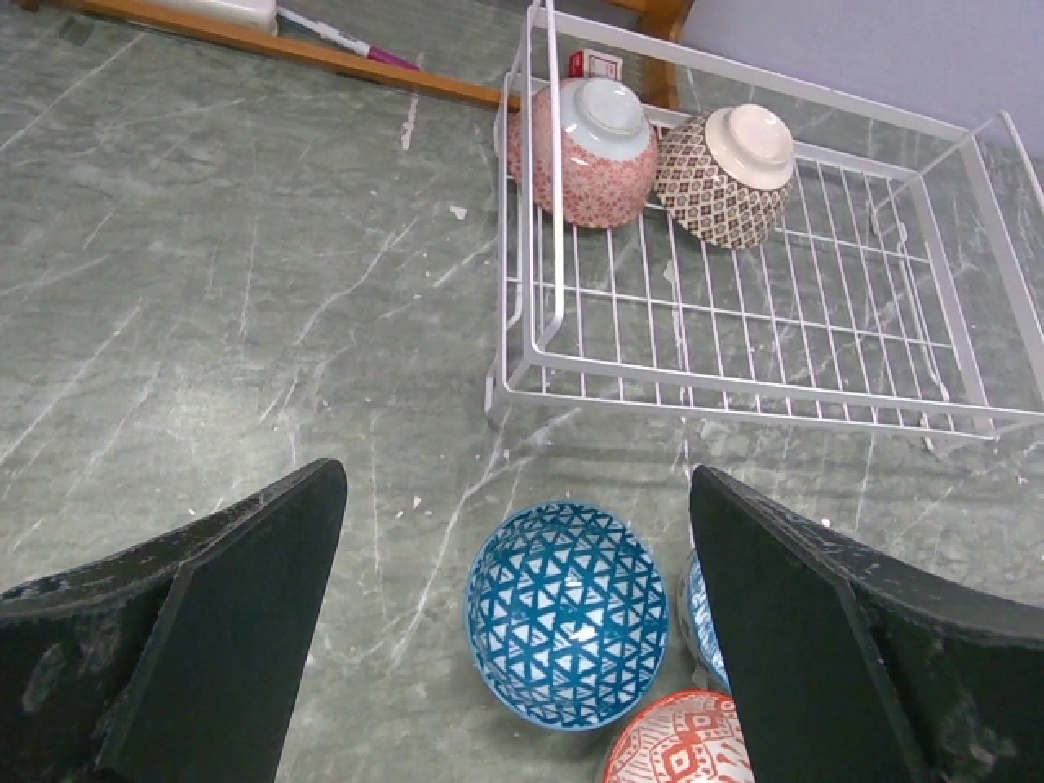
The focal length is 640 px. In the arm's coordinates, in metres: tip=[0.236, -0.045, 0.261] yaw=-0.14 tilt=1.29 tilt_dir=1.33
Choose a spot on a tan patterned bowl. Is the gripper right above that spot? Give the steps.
Tan patterned bowl: at (726, 162)
Where the gripper would land: (388, 589)
Error right in the picture ≈ 0.201 m
Error up in the picture ≈ 0.289 m
Picture right, in the arm's axes = (cos(yaw), sin(yaw)) = (cos(-0.14), sin(-0.14)) = (0.990, -0.140)
Picture up, in the arm's axes = (-sin(yaw), cos(yaw)) = (0.140, 0.990)
Move = error right · picture right + error up · picture up = 0.201 · (0.990, -0.140) + 0.289 · (0.140, 0.990) = (0.239, 0.258) m
Target = tip + move = (0.236, -0.045) + (0.239, 0.258) = (0.475, 0.213) m
Length of the move = √(0.239² + 0.258²) = 0.352 m
Lined up (within 0.02 m)? 0.352 ≥ 0.02, so no
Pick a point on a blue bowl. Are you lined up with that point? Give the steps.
Blue bowl: at (566, 615)
Where the gripper would land: (388, 589)
Error right in the picture ≈ 0.097 m
Error up in the picture ≈ -0.015 m
Picture right, in the arm's axes = (cos(yaw), sin(yaw)) = (cos(-0.14), sin(-0.14)) = (0.990, -0.140)
Picture up, in the arm's axes = (-sin(yaw), cos(yaw)) = (0.140, 0.990)
Move = error right · picture right + error up · picture up = 0.097 · (0.990, -0.140) + (-0.015) · (0.140, 0.990) = (0.094, -0.028) m
Target = tip + move = (0.236, -0.045) + (0.094, -0.028) = (0.330, -0.073) m
Length of the move = √(0.094² + (-0.028)²) = 0.098 m
Lined up (within 0.02 m)? 0.098 ≥ 0.02, so no
